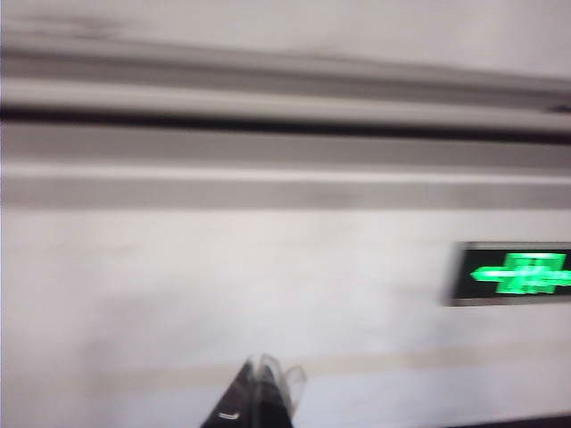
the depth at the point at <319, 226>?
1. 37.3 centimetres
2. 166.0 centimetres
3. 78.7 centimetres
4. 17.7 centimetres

3. 78.7 centimetres

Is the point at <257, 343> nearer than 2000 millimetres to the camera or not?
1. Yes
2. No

1. Yes

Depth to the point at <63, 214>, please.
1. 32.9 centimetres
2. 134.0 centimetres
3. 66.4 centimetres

3. 66.4 centimetres

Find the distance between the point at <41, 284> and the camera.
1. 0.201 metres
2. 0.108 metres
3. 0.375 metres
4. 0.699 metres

4. 0.699 metres

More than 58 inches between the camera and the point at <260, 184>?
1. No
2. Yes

1. No

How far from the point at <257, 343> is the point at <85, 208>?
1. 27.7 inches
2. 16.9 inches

2. 16.9 inches

